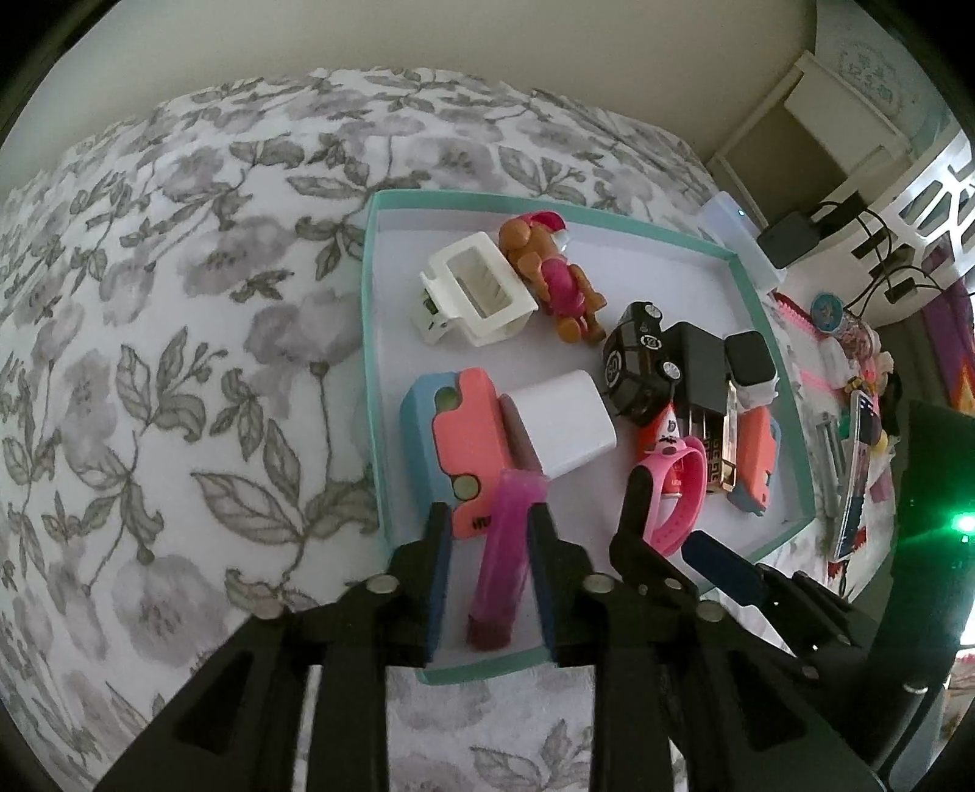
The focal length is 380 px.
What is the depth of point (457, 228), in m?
0.205
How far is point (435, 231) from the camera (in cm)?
20.2
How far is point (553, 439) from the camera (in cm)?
15.5
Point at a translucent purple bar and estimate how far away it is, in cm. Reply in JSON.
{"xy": [503, 549], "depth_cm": 13.8}
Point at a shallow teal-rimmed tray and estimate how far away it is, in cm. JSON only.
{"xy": [369, 342], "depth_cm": 15.1}
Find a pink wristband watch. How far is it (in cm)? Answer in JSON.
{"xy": [677, 494], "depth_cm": 17.5}
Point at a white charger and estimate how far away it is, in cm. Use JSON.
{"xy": [567, 421], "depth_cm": 15.9}
